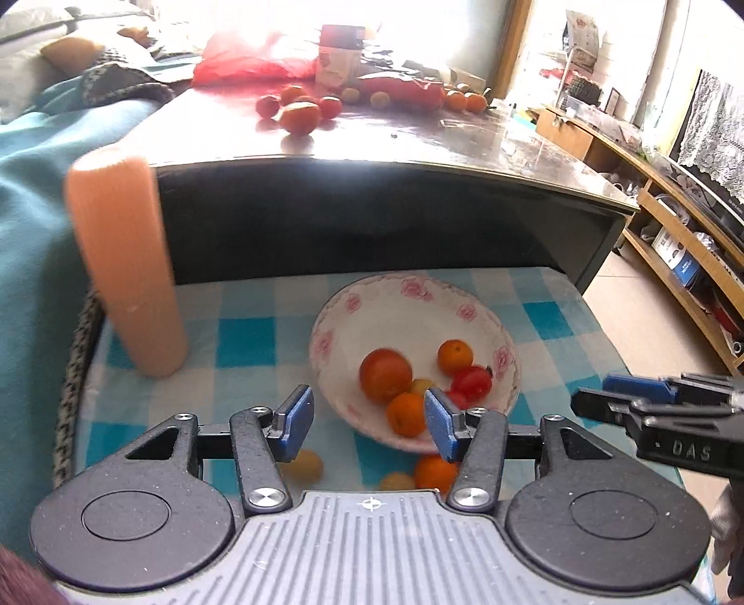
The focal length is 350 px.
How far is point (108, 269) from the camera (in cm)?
17.0
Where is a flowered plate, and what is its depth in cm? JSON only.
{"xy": [409, 313], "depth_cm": 34.4}
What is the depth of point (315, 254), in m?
0.347
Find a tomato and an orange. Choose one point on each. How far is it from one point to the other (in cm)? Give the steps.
Tomato: pixel (471, 381), depth ≈ 27.3 cm
Orange: pixel (404, 412), depth ≈ 24.4 cm
Difference across the image ≈ 6.0 cm
Depth difference = 27.3 - 24.4 = 2.9 cm
Distance = √(difference across the image² + depth difference²) = √(6.0² + 2.9²) = 6.7 cm
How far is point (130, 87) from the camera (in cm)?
39.7
